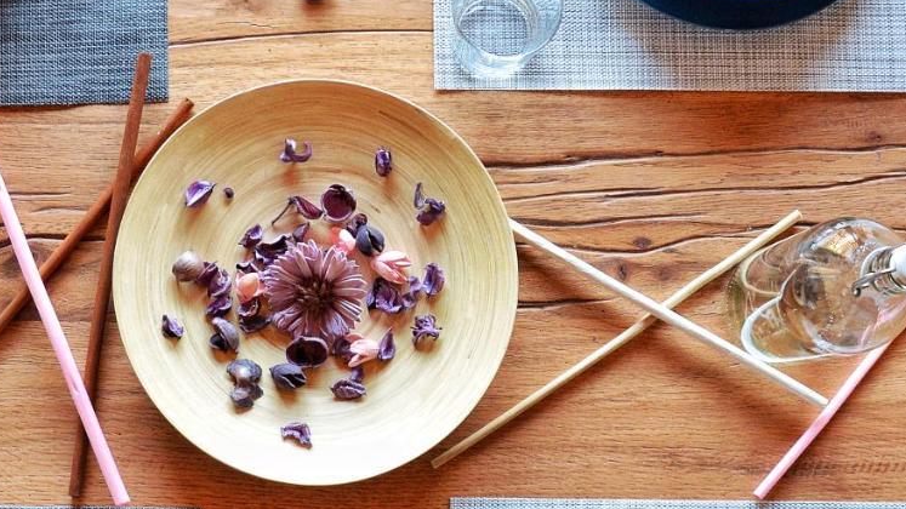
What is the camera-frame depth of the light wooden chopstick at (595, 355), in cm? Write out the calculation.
Edge pixels: (434, 467), (800, 213)
Actual size across the view ≈ 47.0 cm
Apparent size = √((800 - 434)² + (467 - 213)²) = 446 px
Focal length ≈ 1170 px
Depth = focal length × actual size / apparent size = 1170 × 47.0 / 446 = 123.3 cm
